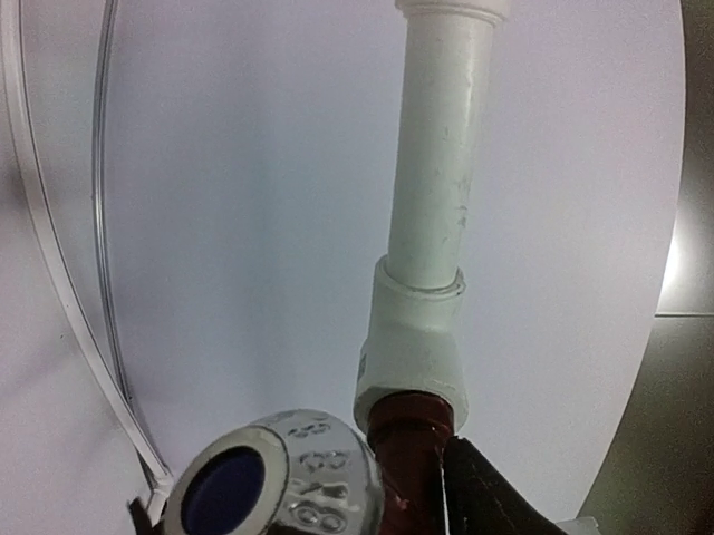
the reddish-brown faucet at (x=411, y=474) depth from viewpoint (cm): 9.1
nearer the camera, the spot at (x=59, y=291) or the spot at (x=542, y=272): spot at (x=59, y=291)
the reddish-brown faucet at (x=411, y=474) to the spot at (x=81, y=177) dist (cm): 52.8
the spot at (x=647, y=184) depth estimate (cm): 48.5
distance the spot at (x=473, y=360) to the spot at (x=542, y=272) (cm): 17.1
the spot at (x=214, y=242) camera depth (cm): 51.8
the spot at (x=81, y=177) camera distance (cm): 42.0
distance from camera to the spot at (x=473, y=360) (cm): 56.2
